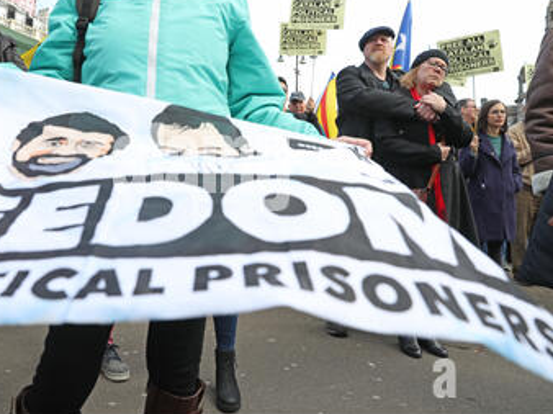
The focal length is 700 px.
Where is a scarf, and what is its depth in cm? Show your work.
Pixel: (439, 172)
Opposite edges: (414, 87), (444, 220)
Size in the image = √((444 − 414)² + (220 − 87)²) = 136 px
True size ≈ 74.1 cm
Distance = focal length × true size / size in the image = 700 × 74.1 / 136 = 381.4 cm
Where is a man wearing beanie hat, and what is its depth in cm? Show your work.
Pixel: (373, 99)
Opposite edges: (337, 334), (386, 27)
Size in the image = √((386 − 337)² + (334 − 27)²) = 311 px
True size ≈ 177.2 cm
Distance = focal length × true size / size in the image = 700 × 177.2 / 311 = 398.8 cm
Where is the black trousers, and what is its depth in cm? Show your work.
Pixel: (85, 364)
Opposite edges: (33, 378), (202, 346)
Size in the image = √((202 − 33)² + (378 − 346)²) = 172 px
True size ≈ 43.7 cm
Distance = focal length × true size / size in the image = 700 × 43.7 / 172 = 177.8 cm
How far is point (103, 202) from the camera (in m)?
1.676
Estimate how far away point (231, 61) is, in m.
2.159
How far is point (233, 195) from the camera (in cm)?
167.1
